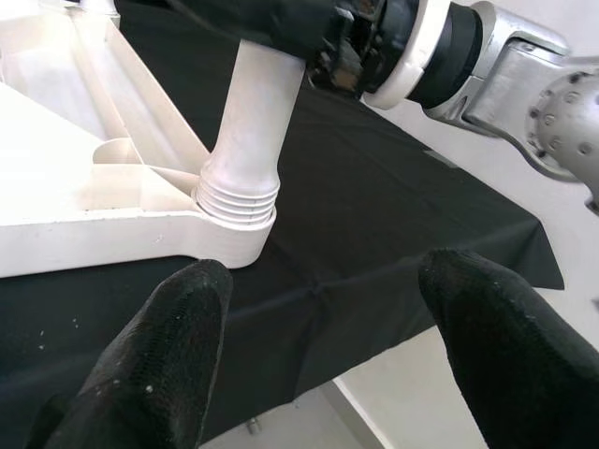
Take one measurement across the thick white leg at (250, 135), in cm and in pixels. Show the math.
True size ≈ 3.8 cm
Edge pixels: (221, 128), (281, 143)
Size in pixels = √((281 - 221)² + (143 - 128)²) = 62 px
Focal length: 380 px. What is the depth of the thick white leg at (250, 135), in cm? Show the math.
Depth = focal length · true size / size in pixels = 380 · 3.8 / 62 = 23.3 cm
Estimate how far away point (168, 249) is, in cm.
24.8
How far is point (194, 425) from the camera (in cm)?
6.9
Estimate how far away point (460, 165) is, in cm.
61.7
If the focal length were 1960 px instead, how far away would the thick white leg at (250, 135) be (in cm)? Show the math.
Depth = focal length · true size / size in pixels = 1960 · 3.8 / 62 = 120.1 cm
